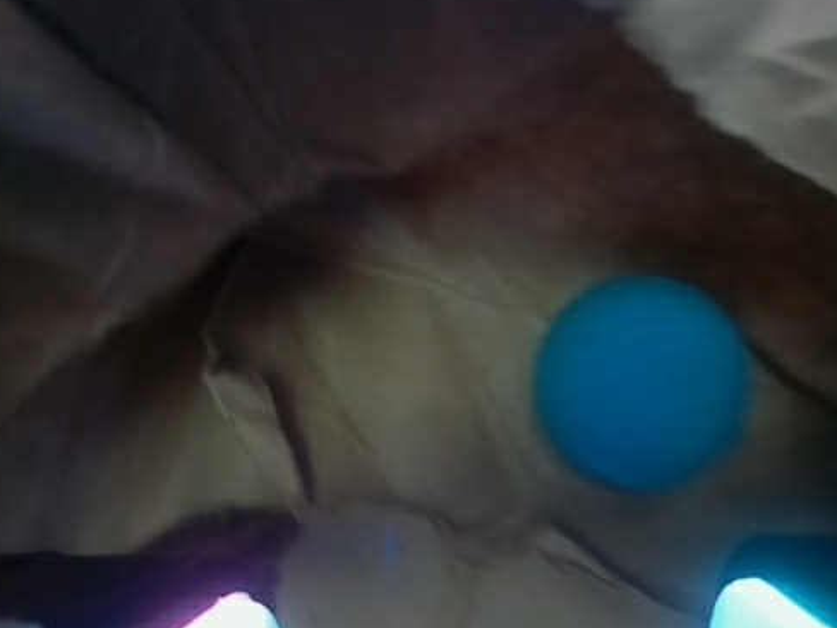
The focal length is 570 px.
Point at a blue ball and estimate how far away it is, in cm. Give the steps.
Pixel: (642, 383)
Edges: (534, 384), (748, 384)
Size in pixels = 748 - 534 = 214 px
Physical size: about 4.0 cm
Depth = focal length * physical size / size in pixels = 570 * 4.0 / 214 = 10.7 cm
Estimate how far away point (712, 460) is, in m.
0.105
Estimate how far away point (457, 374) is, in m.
0.124
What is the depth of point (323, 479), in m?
0.118
